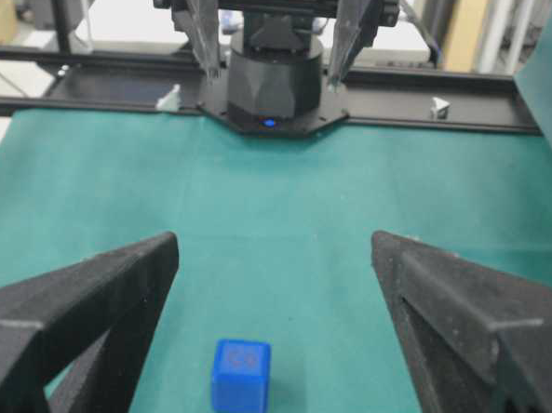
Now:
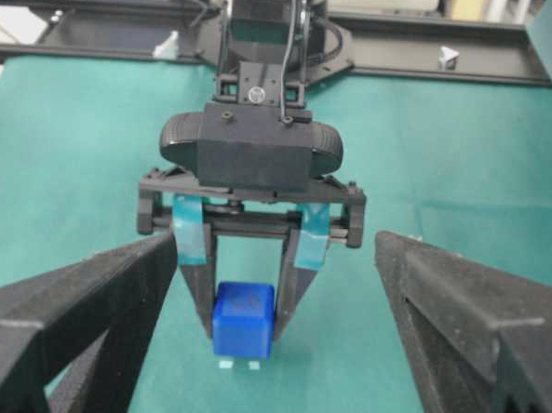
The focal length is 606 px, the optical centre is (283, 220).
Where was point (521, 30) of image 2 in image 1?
[510, 80]
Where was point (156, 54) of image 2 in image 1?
[159, 106]
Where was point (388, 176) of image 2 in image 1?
[383, 221]
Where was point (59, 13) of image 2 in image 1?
[65, 68]
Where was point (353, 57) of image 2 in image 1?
[347, 107]
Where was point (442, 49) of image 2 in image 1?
[434, 100]
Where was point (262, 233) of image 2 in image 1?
moved
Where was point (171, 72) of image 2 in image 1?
[173, 123]
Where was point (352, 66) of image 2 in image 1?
[347, 116]
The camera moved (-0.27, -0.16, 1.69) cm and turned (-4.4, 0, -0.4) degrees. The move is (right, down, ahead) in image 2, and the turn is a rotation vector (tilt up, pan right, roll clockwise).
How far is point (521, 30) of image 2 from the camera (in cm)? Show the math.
Same point in image 1: (510, 80)
Lens distortion: small
With the camera's turn undone = (510, 80) rotated by (4.4, 0, 0.4) degrees = (516, 32)
Parallax in x = 516 - 521 = -5 px, too small to triangulate
Estimated depth ~ 82.6 cm
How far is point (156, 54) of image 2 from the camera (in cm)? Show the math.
Same point in image 1: (159, 106)
Lens distortion: small
With the camera's turn undone = (159, 106) rotated by (4.4, 0, 0.4) degrees = (158, 56)
Parallax in x = 158 - 156 = 2 px, too small to triangulate
Estimated depth ~ 72.2 cm
